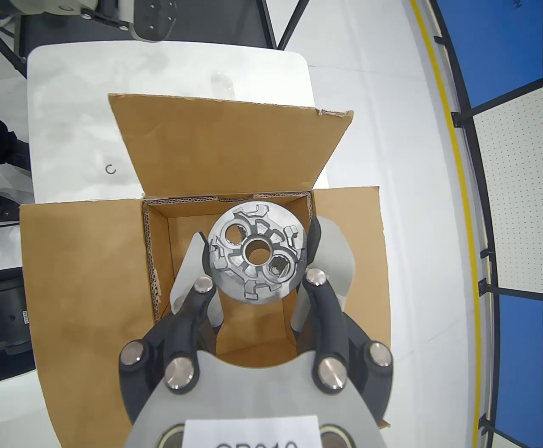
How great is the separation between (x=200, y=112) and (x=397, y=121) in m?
1.715

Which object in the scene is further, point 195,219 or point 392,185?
point 392,185

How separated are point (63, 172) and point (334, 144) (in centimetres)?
45.2

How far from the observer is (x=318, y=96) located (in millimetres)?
1187

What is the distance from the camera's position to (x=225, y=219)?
0.426 ft

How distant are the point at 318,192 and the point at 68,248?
315 mm

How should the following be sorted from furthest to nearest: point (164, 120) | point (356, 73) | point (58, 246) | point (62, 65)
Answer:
point (356, 73), point (62, 65), point (58, 246), point (164, 120)

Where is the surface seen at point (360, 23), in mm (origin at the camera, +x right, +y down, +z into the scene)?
(692, -1464, 1313)

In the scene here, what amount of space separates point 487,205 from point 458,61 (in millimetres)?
1248

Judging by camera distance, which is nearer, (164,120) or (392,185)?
(164,120)

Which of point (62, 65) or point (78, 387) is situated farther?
point (62, 65)

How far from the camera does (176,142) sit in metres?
0.186

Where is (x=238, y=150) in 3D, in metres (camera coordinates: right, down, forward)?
(-0.028, -0.078, 0.209)

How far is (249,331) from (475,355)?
2329mm

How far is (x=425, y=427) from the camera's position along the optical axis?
1.399m

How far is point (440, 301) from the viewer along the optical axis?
4.788ft

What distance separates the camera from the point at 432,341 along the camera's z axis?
142.6cm

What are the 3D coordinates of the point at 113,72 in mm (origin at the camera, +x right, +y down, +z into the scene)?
(-298, -310, 375)

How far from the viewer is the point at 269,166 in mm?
239

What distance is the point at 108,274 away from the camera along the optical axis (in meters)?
0.223

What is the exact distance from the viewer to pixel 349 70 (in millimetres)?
1268

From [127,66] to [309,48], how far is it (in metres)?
1.234

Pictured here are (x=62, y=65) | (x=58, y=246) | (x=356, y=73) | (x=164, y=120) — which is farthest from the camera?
(x=356, y=73)
